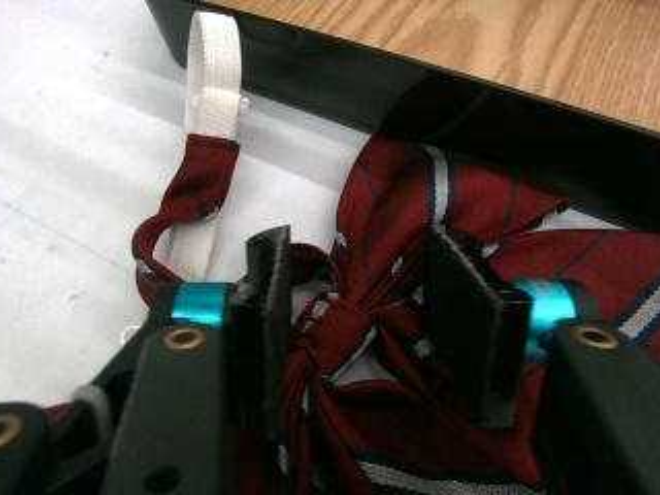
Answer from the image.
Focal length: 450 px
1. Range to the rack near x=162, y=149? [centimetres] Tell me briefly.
There isn't a rack in this view.
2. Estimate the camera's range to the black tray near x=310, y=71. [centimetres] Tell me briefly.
Somewhere near 13.2 cm.
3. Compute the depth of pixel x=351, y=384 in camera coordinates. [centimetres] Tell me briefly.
Estimated at 8.6 cm.
